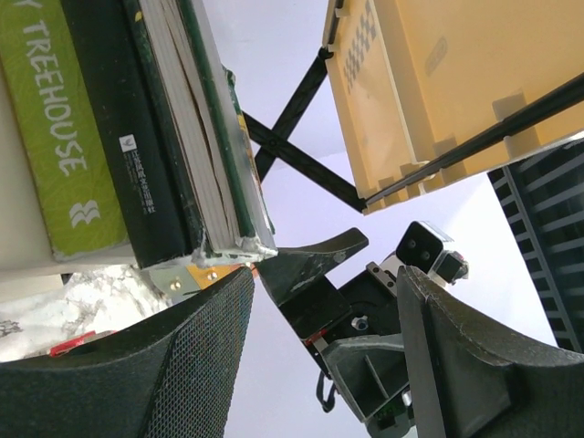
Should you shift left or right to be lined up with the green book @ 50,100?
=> Left.
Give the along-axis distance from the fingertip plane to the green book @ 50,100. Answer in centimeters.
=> Approximately 2.0 centimeters.
